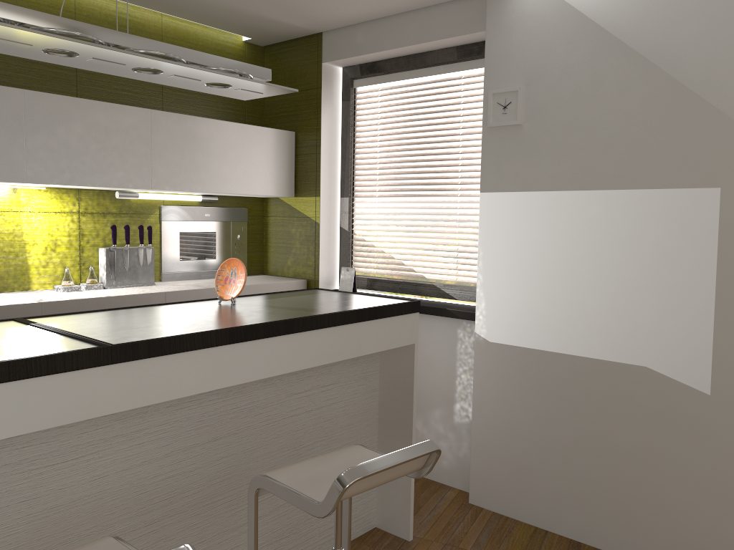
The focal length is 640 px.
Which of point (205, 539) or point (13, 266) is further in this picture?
point (13, 266)

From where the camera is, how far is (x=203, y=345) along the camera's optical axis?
2.00 metres

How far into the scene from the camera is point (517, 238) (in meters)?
3.12

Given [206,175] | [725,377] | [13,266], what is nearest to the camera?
[725,377]

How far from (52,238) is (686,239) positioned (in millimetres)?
3099

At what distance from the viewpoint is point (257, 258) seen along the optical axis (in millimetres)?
4484

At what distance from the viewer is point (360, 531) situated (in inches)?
119

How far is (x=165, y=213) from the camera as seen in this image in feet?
12.8

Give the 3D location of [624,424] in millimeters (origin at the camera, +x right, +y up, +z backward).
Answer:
(1146, -665, -2828)

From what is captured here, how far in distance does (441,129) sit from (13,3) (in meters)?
2.32

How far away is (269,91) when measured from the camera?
2.47 m

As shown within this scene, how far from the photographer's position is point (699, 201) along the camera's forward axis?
2582 mm

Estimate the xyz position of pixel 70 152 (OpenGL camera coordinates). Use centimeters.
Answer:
(-145, 60, -311)

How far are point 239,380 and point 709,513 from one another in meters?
2.01

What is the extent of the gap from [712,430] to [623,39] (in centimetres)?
169

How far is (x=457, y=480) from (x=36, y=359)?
8.35 ft

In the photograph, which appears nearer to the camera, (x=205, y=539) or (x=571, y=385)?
(x=205, y=539)

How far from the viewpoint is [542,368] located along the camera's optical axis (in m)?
3.07

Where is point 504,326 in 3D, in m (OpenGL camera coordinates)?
(0.69, -0.26, -3.19)

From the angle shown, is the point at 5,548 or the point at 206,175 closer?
the point at 5,548

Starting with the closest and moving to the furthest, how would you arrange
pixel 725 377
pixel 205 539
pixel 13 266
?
pixel 205 539
pixel 725 377
pixel 13 266

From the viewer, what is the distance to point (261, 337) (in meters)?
2.18

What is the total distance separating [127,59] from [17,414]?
1.12 meters
